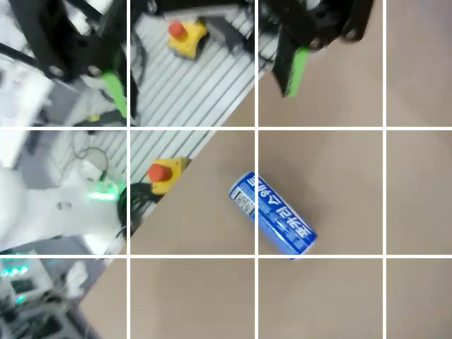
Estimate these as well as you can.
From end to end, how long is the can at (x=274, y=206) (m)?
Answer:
0.131 metres
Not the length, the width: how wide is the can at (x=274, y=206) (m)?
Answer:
0.050 metres
